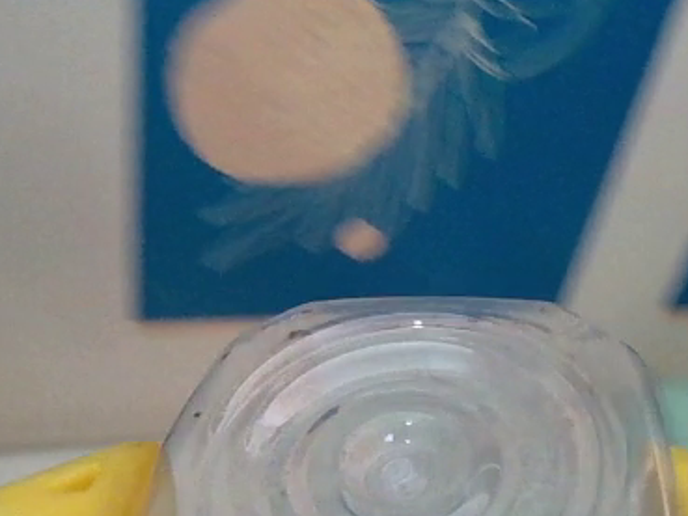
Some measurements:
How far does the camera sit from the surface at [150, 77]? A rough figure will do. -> Around 52 centimeters.
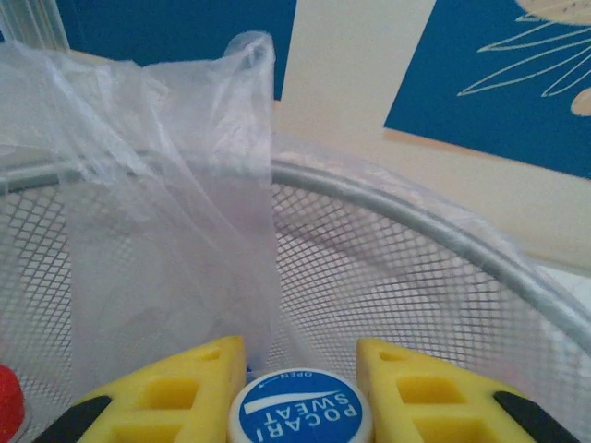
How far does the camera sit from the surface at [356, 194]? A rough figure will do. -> Around 12 centimeters.
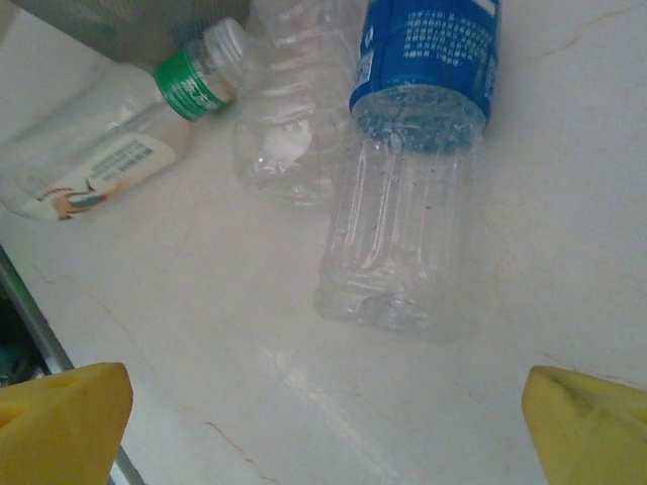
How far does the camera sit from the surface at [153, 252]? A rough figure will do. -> Around 29 centimeters.
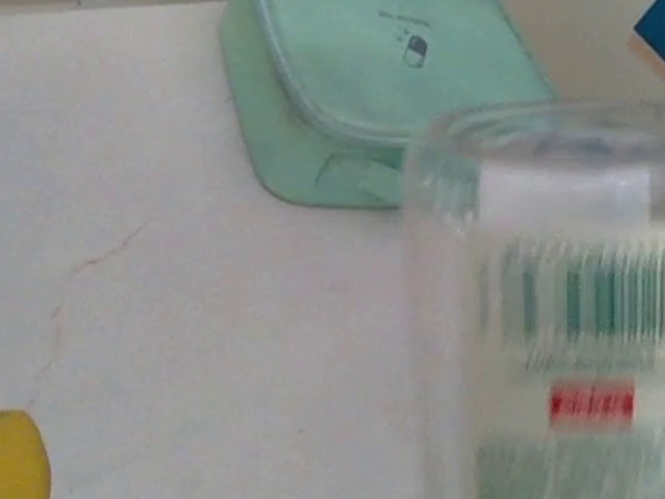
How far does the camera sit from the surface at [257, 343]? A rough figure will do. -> Around 49 centimeters.
